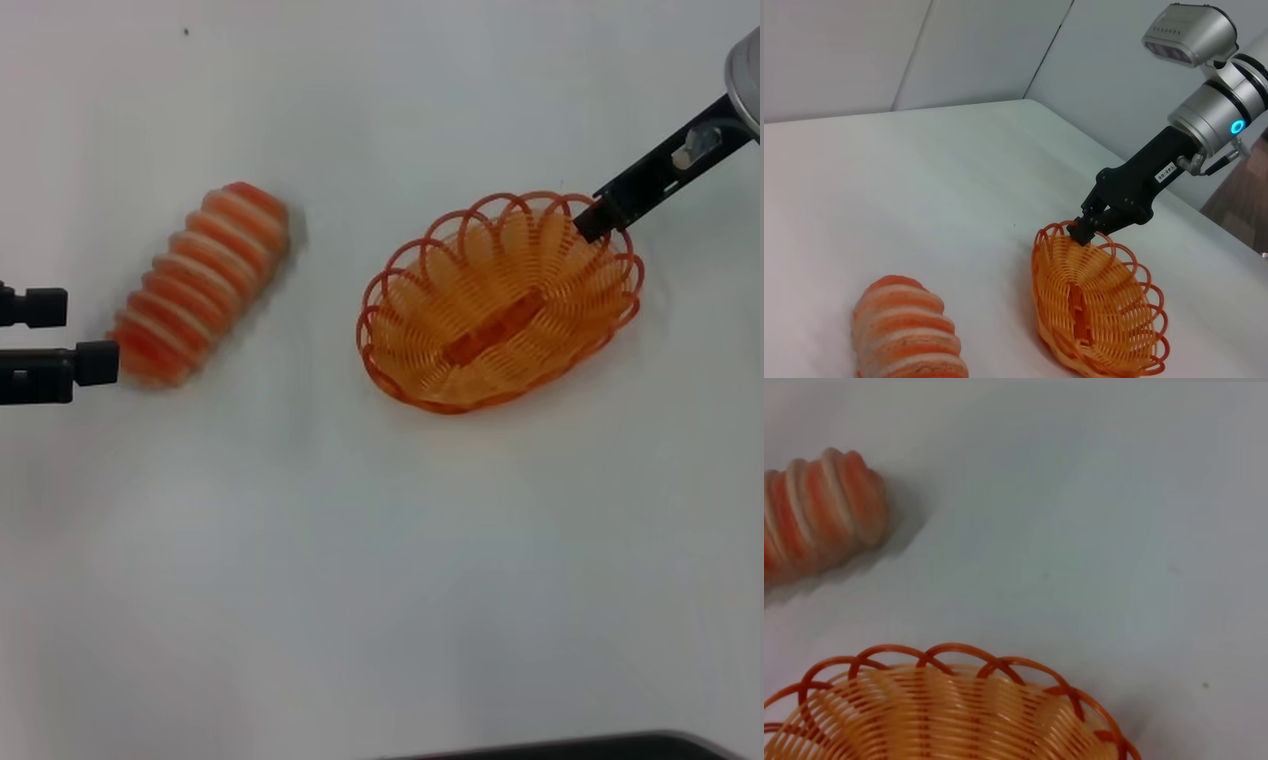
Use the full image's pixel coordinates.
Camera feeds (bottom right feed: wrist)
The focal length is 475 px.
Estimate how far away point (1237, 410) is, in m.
0.27
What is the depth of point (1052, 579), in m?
0.25
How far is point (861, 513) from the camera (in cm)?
25.4
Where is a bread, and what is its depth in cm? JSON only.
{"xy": [820, 509], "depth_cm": 24.9}
